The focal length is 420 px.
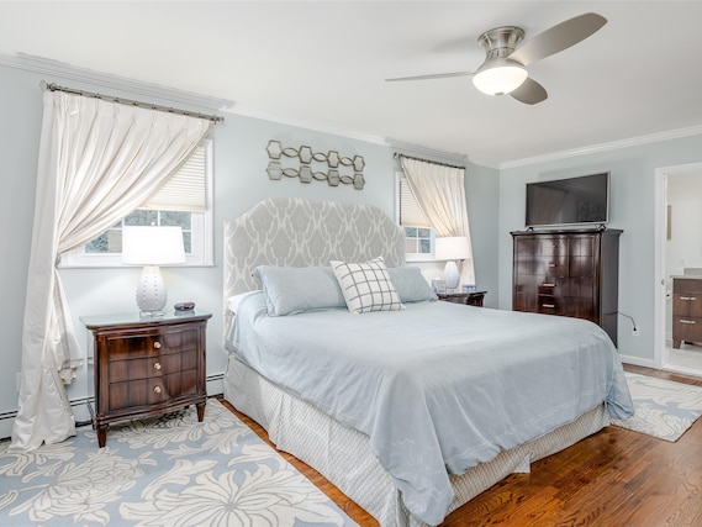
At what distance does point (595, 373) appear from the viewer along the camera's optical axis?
260 cm

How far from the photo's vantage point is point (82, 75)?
287 centimetres

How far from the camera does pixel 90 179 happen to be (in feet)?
9.50

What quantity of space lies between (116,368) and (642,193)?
5.28 meters

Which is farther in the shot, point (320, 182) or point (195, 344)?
point (320, 182)

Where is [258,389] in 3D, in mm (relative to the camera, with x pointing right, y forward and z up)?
(-640, 2898, -869)

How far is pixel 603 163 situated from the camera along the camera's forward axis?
4.93m

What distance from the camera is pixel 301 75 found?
2.98 meters

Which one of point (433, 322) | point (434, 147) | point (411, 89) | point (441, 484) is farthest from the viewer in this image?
point (434, 147)

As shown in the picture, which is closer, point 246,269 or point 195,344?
point 195,344

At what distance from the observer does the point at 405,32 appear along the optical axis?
7.94 ft

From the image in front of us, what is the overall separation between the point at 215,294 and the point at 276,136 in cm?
154

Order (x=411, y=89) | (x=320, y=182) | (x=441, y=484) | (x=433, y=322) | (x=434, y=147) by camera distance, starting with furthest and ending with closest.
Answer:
1. (x=434, y=147)
2. (x=320, y=182)
3. (x=411, y=89)
4. (x=433, y=322)
5. (x=441, y=484)

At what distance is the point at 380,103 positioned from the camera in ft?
11.6

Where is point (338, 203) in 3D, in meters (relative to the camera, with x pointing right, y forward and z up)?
(-0.12, 4.16, 0.60)

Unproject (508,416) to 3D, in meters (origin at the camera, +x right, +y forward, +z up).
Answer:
(0.76, 2.03, -0.73)

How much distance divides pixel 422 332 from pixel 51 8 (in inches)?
103

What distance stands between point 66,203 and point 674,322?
673 centimetres

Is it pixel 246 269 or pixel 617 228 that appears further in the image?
pixel 617 228

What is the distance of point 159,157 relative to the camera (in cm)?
318

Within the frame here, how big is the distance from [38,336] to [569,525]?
3110 millimetres

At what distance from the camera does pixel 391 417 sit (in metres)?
1.71

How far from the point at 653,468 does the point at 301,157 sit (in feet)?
11.4
